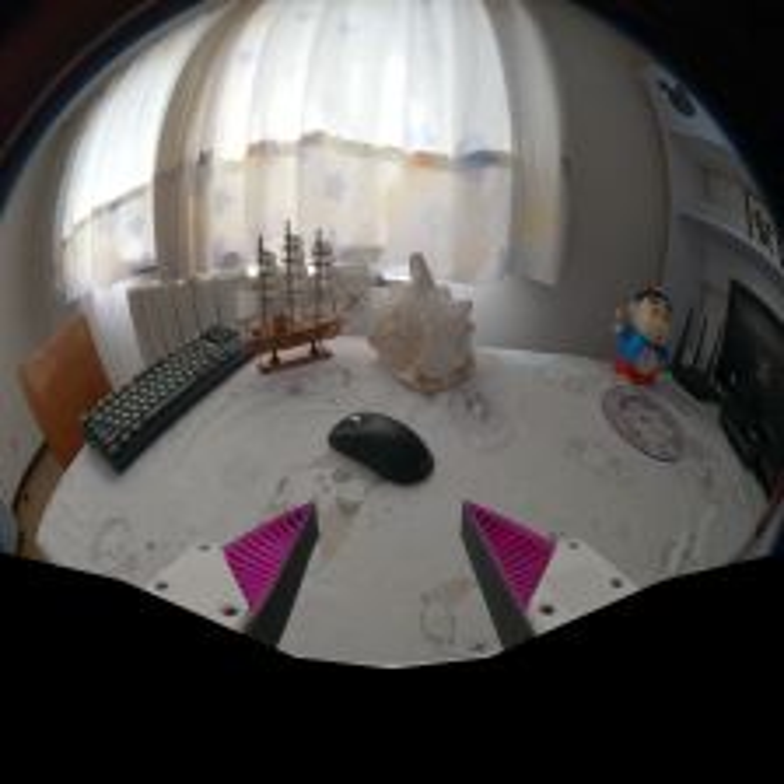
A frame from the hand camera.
<question>Quick check: is the black mouse too wide for fingers that open to 5.6 in?
A) No
B) Yes</question>
<answer>A)</answer>
<question>Given that the black keyboard at column 166, row 393 won't move, must the model ship go left or right to reach it?
A) right
B) left</question>
<answer>B)</answer>
<question>If the black mouse is your reference, is the model ship up or down in this image?
A) up
B) down</question>
<answer>A)</answer>
<question>In the frame, is the black mouse to the right or to the left of the black keyboard at column 166, row 393?
A) right
B) left</question>
<answer>A)</answer>
